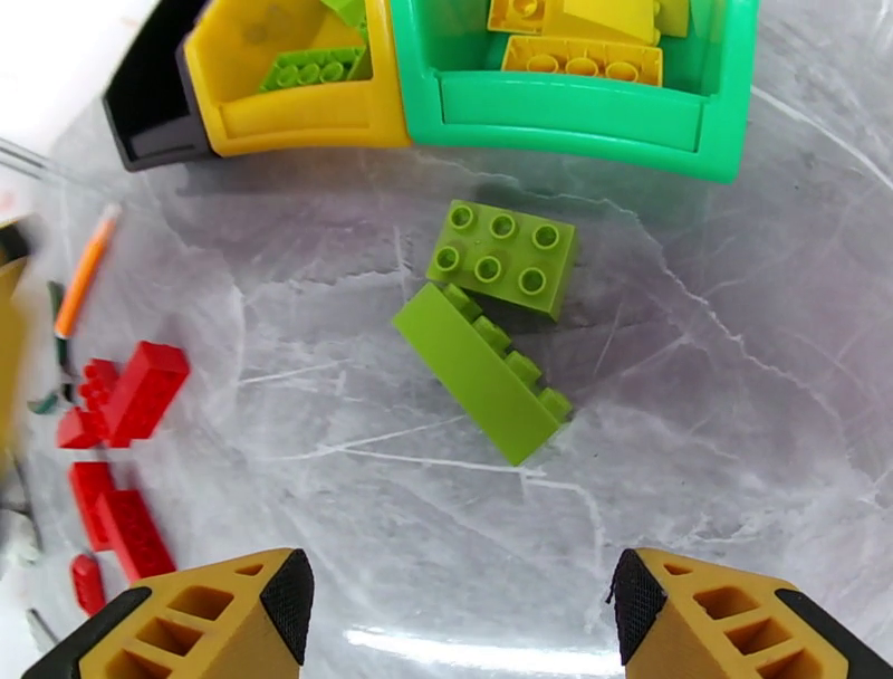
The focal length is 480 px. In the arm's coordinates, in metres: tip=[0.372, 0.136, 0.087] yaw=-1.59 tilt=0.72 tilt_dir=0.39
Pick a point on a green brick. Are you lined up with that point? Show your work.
Green brick: at (491, 380)
Spot straight below the gripper: (537, 510)
Offset right in the image ≈ -0.008 m
Offset up in the image ≈ 0.046 m
Image right, in the arm's axes = (cos(yaw), sin(yaw)) = (cos(-1.59), sin(-1.59)) = (-0.019, -1.000)
Image up, in the arm's axes = (-sin(yaw), cos(yaw)) = (1.000, -0.019)
Move = offset right · image right + offset up · image up = -0.008 · (-0.019, -1.000) + 0.046 · (1.000, -0.019) = (0.046, 0.007) m
Goal = tip + move = (0.372, 0.136) + (0.046, 0.007) = (0.418, 0.143) m
Distance to move = √(0.046² + 0.007²) = 0.047 m
Lined up (within 0.02 m)? 0.047 ≥ 0.02, so no
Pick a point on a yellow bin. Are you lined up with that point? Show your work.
Yellow bin: at (233, 46)
Spot straight below the gripper: (537, 510)
Offset right in the image ≈ -0.131 m
Offset up in the image ≈ 0.216 m
Image right, in the arm's axes = (cos(yaw), sin(yaw)) = (cos(-1.59), sin(-1.59)) = (-0.019, -1.000)
Image up, in the arm's axes = (-sin(yaw), cos(yaw)) = (1.000, -0.019)
Move = offset right · image right + offset up · image up = -0.131 · (-0.019, -1.000) + 0.216 · (1.000, -0.019) = (0.218, 0.127) m
Goal = tip + move = (0.372, 0.136) + (0.218, 0.127) = (0.590, 0.263) m
Distance to move = √(0.218² + 0.127²) = 0.252 m
Lined up (within 0.02 m)? 0.252 ≥ 0.02, so no
